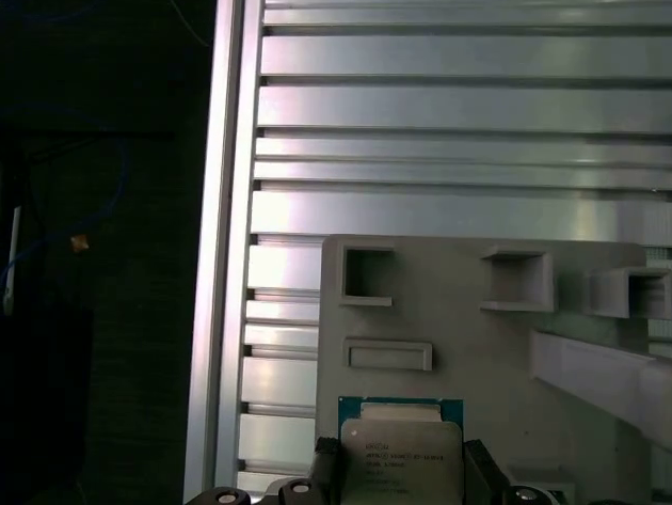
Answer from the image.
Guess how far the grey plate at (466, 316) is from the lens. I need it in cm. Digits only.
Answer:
28.1
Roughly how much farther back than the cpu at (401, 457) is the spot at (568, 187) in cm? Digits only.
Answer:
16.7
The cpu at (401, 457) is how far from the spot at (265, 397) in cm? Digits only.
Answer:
19.0
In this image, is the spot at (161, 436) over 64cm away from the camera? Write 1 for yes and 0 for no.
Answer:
1
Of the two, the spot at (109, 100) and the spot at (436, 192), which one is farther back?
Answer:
spot at (109, 100)
